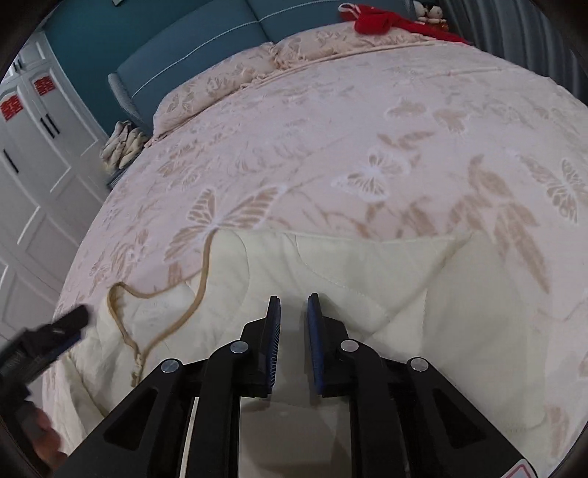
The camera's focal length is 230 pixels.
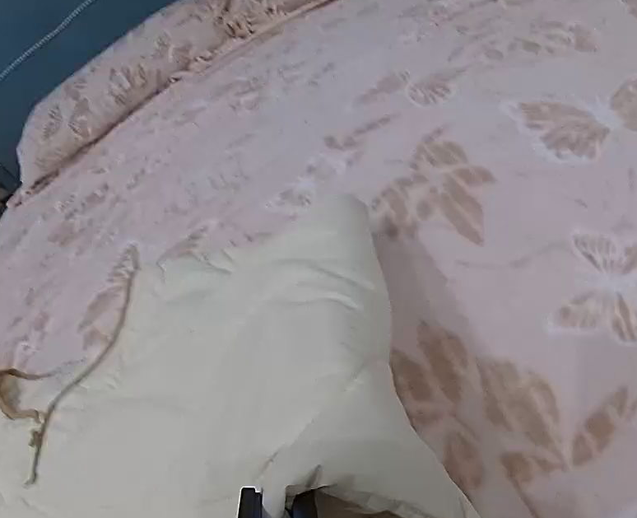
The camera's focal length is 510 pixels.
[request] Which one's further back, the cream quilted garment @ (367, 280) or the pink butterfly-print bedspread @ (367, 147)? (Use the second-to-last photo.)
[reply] the pink butterfly-print bedspread
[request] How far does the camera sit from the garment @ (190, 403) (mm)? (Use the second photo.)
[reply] 234 millimeters
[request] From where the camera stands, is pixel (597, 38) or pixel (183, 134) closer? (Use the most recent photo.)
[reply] pixel (597, 38)
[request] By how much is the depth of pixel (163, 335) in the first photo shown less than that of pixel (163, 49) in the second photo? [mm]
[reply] 921 millimeters
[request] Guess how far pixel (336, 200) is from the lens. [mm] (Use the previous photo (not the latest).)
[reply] 177 millimeters
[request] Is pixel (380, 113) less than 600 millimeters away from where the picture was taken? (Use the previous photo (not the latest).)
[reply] yep
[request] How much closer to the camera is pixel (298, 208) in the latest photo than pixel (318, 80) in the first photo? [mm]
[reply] 82 millimeters
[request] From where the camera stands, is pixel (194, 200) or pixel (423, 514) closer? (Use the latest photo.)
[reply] pixel (423, 514)
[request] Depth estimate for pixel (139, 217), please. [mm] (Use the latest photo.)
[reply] 536 millimeters
